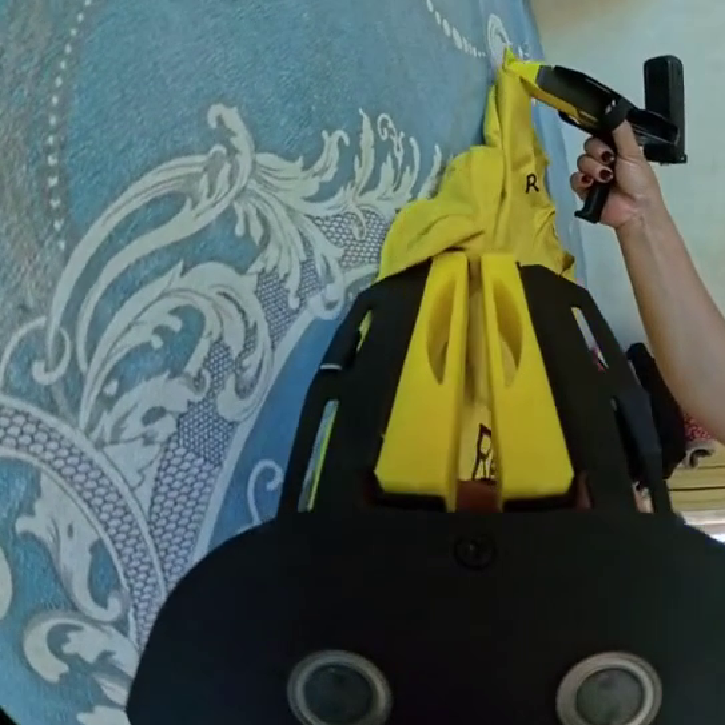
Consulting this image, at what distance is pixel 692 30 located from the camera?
29.8 cm

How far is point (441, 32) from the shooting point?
7.99 inches

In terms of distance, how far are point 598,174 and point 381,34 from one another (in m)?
0.221

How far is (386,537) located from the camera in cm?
5.8

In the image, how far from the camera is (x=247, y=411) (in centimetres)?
12.6

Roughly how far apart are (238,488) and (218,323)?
5.3 centimetres

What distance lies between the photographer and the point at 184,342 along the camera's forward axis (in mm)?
108

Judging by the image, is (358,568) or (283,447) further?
(283,447)

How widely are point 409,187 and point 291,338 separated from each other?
115 millimetres

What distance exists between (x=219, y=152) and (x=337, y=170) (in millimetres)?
58

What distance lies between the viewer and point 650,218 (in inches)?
9.85

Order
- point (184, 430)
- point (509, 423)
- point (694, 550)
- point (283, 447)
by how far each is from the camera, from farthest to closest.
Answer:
point (283, 447), point (184, 430), point (509, 423), point (694, 550)

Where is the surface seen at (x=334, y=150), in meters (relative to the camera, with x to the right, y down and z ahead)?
(-0.016, -0.089, 0.146)

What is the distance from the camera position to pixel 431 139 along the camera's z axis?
0.207 meters

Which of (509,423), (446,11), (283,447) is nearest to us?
(509,423)

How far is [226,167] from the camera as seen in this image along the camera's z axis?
0.359 ft

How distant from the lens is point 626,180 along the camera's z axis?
0.235 metres

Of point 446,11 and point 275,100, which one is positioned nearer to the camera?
point 275,100

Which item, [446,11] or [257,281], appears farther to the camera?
[446,11]

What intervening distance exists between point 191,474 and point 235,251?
0.069 metres

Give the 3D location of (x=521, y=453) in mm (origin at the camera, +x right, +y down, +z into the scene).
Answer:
(29, 18, 67)

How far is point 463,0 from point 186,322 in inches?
13.89

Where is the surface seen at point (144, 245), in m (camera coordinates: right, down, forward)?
(-0.062, -0.028, 0.094)
